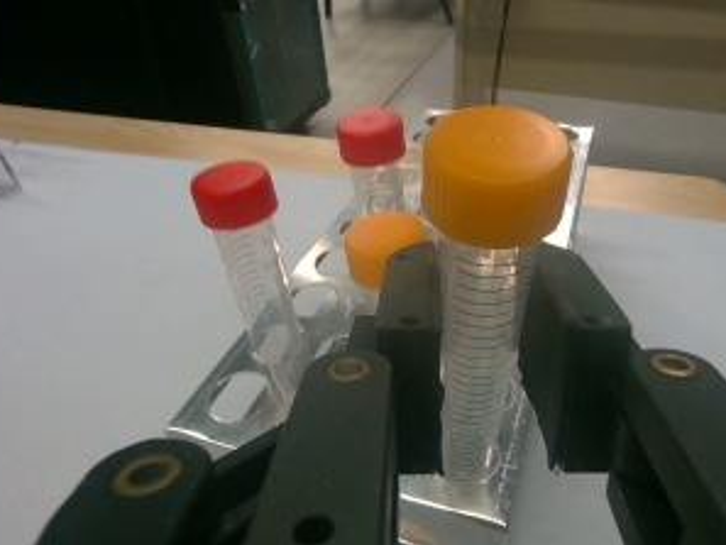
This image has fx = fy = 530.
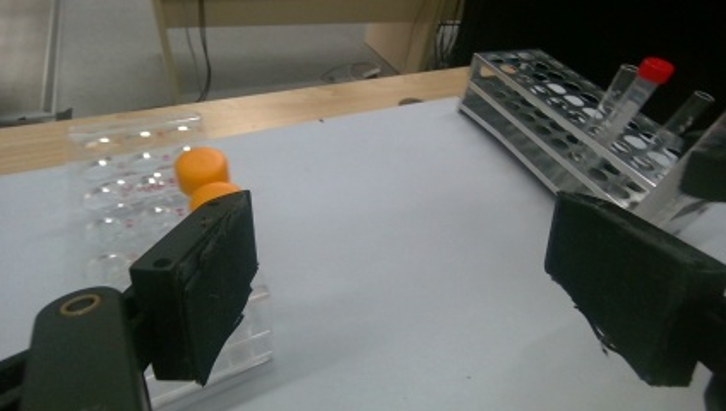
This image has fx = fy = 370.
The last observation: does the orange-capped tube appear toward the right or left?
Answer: left
